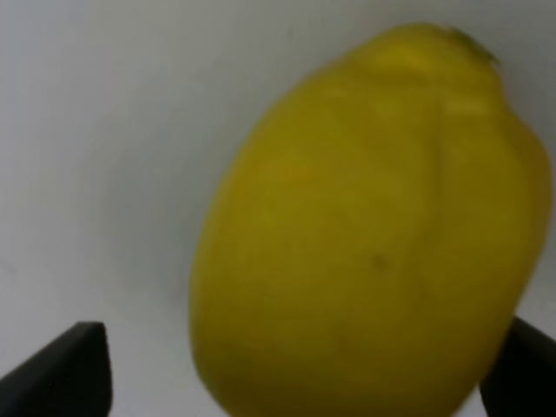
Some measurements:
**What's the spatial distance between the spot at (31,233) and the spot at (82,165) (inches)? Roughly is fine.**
approx. 1 in

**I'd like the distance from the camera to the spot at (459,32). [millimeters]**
approx. 132 mm

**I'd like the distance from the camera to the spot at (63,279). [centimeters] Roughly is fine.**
approx. 15 cm

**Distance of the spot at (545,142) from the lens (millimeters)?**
approx. 144 mm

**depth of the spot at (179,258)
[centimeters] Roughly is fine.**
approx. 15 cm

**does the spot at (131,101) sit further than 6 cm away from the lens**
yes

